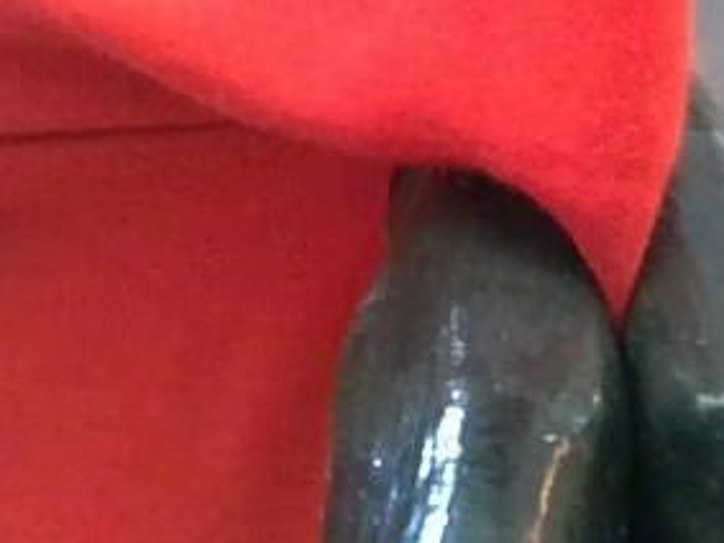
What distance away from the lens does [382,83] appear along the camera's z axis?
6.4 cm

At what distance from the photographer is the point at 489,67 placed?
61mm

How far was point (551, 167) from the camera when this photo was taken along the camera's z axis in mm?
60

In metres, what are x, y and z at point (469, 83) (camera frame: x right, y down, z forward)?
(0.007, -0.011, 0.062)

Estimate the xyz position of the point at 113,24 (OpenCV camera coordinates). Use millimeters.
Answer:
(-18, -18, 73)

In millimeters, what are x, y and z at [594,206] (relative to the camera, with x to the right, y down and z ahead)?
(14, -4, 60)

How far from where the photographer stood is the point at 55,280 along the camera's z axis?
11.2 cm

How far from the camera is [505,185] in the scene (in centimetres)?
6.3

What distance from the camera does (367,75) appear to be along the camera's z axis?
6.4cm

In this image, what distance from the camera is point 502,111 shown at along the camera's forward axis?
0.200ft

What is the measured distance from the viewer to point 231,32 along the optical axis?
0.07 m

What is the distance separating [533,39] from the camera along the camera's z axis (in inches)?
2.37
